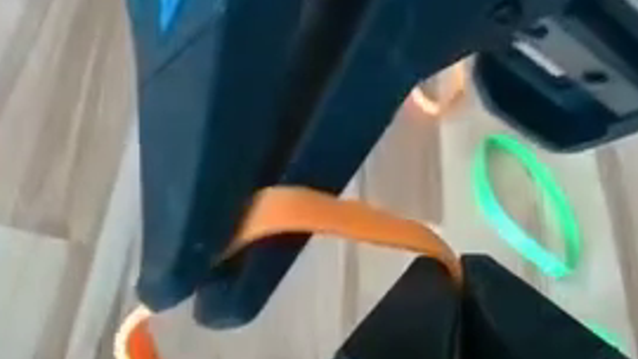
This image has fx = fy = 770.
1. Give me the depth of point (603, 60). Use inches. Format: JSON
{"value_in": 6.2}
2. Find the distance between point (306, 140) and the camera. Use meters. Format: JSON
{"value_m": 0.108}
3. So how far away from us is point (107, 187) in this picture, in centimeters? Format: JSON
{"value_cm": 28.2}
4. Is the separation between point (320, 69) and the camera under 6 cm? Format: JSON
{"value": false}
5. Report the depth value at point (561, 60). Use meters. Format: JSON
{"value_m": 0.162}
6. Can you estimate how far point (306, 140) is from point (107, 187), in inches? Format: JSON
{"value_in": 7.4}
